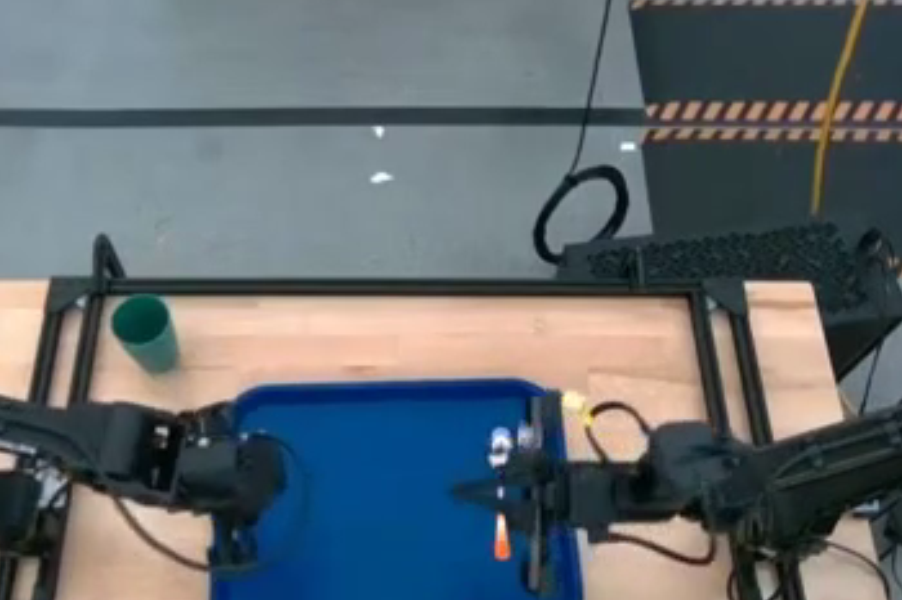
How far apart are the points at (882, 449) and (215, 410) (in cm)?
62.2
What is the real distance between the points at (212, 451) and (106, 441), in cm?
8.8
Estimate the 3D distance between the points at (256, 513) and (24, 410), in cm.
26.5
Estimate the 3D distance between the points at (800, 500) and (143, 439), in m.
0.68
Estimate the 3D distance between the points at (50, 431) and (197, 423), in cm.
20.5
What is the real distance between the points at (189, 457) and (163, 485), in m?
0.03
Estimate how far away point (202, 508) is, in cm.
80.7
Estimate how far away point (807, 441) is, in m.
0.71
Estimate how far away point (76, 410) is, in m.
0.70
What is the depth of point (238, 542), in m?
0.82
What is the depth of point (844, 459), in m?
0.69
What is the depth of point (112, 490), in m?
0.70
